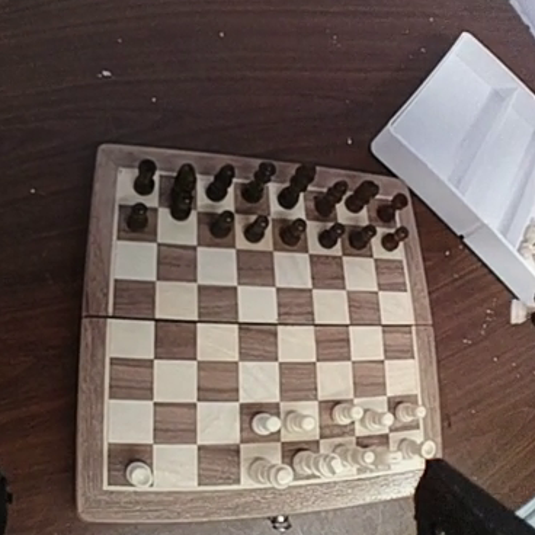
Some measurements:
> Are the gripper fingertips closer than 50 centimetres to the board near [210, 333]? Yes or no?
yes
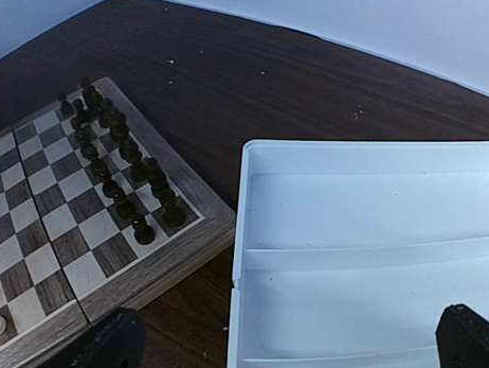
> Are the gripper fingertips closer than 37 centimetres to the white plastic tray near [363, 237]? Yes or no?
yes
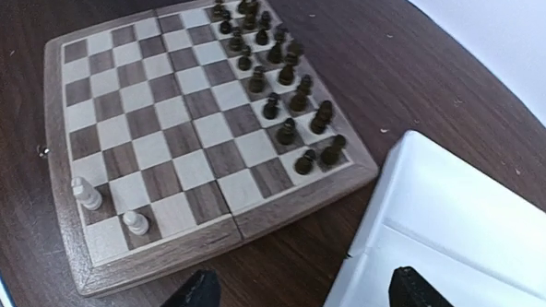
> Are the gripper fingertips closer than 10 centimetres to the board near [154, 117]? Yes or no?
no
